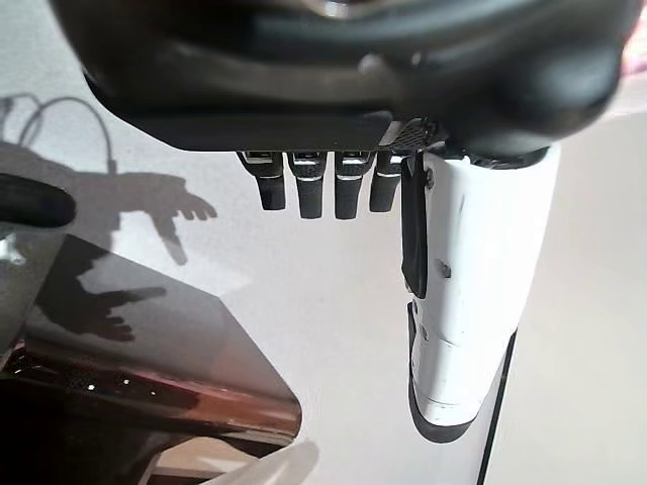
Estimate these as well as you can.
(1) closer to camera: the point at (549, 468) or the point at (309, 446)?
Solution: Pretty sure it's the point at (309, 446).
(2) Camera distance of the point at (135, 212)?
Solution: Roughly 21.1 in.
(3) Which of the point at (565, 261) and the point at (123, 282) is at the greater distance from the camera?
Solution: the point at (565, 261)
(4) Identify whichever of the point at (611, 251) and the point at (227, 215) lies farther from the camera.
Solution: Probably the point at (611, 251).
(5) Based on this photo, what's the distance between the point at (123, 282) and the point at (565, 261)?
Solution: Roughly 63.5 in.
